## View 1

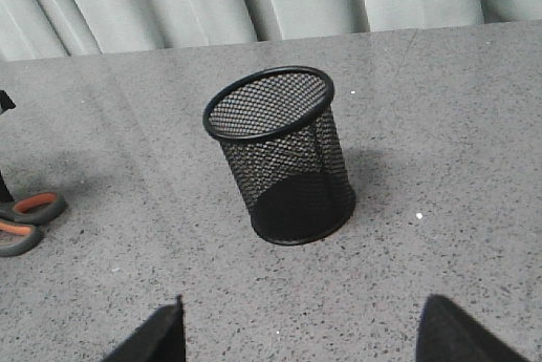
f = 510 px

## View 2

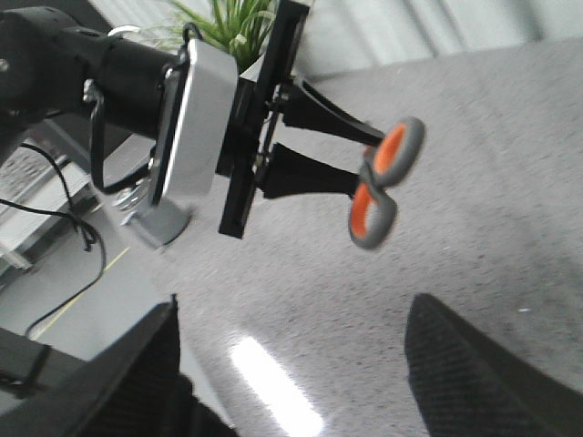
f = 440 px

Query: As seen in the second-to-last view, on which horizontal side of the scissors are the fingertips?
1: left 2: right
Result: 2
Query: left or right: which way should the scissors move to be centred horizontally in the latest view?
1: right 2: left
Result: 2
